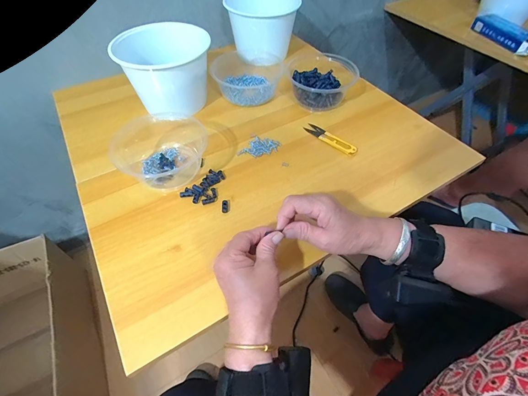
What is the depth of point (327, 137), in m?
0.479
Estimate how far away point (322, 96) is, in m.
0.526
